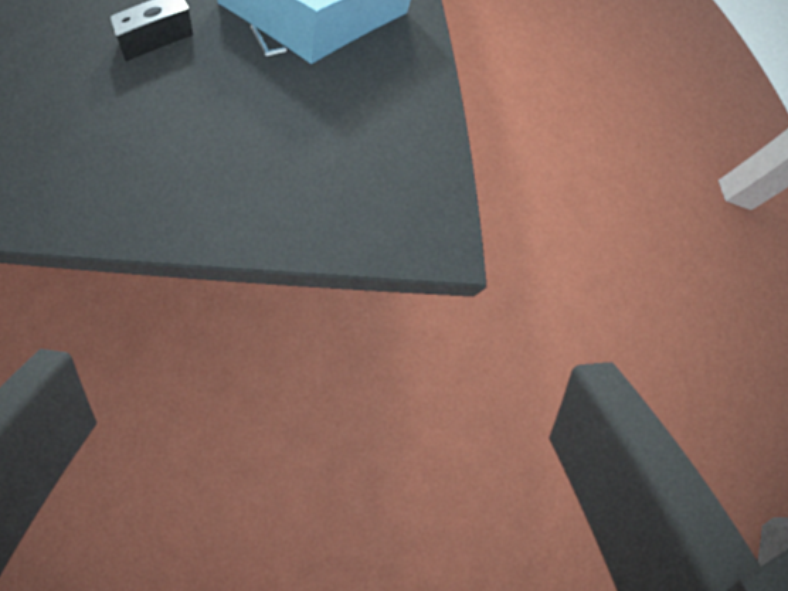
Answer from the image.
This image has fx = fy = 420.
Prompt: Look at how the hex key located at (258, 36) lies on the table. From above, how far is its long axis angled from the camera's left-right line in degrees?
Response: 63

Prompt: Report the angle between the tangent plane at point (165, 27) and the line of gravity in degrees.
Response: 0

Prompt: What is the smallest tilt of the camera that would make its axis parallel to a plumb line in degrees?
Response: 21

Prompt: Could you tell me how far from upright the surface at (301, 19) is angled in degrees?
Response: 0

